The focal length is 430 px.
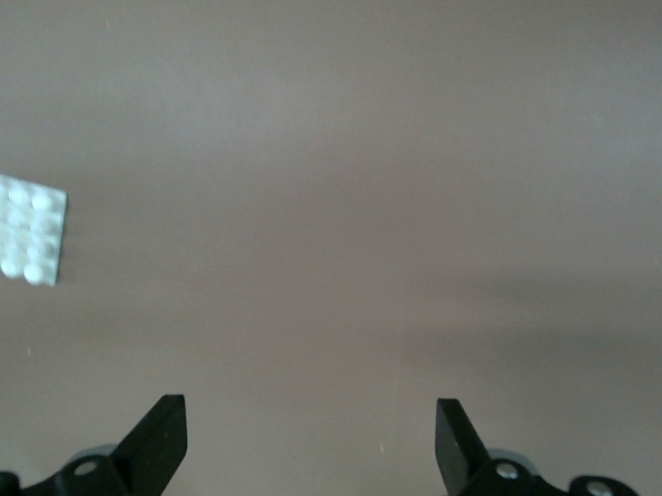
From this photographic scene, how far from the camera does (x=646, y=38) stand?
1.537ft

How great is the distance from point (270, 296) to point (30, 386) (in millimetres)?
390

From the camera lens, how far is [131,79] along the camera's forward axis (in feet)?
1.767

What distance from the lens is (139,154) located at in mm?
554

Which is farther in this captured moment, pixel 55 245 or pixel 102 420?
pixel 102 420

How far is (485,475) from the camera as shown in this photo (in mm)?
102

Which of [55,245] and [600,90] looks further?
[55,245]

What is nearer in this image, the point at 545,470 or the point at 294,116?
the point at 294,116

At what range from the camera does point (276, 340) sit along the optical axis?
580 millimetres

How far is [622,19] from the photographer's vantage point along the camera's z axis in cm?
46.8

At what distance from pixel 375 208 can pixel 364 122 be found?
104 millimetres

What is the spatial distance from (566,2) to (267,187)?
1.322ft

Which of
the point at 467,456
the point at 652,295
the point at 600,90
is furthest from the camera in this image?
the point at 652,295

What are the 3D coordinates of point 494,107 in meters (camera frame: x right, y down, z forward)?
(0.192, -0.165, 0.499)

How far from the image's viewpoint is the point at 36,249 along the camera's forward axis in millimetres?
584

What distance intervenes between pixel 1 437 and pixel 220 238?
0.468 meters

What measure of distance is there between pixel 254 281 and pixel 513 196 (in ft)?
1.126

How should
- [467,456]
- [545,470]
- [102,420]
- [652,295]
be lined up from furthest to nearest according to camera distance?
[102,420], [545,470], [652,295], [467,456]

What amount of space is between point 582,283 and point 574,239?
0.057 metres

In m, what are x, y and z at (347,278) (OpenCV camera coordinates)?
(0.022, 0.039, 0.554)

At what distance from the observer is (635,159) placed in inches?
19.37

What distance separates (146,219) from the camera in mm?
569

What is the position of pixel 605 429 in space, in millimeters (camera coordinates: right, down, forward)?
(365, 241, 553)
